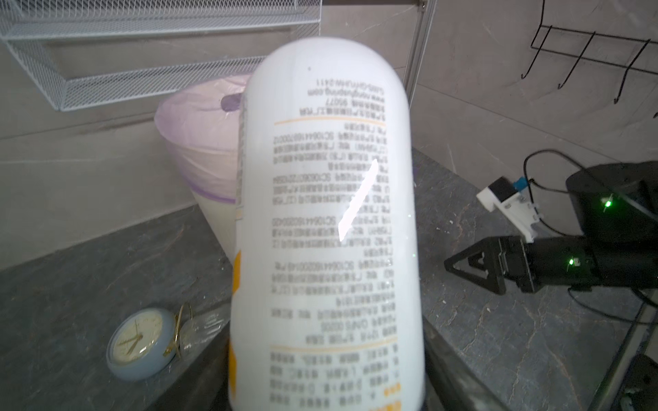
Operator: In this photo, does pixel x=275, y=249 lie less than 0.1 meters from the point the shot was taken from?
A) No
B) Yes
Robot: B
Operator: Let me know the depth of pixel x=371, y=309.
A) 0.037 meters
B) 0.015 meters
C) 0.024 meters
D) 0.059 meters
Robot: D
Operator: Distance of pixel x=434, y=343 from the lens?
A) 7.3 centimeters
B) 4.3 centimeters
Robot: A
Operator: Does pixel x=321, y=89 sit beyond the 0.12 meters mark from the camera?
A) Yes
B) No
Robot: B
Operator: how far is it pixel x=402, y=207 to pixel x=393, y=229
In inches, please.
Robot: 0.3 inches.
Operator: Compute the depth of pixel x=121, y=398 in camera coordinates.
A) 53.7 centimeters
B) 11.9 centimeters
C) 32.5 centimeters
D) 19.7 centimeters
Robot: C
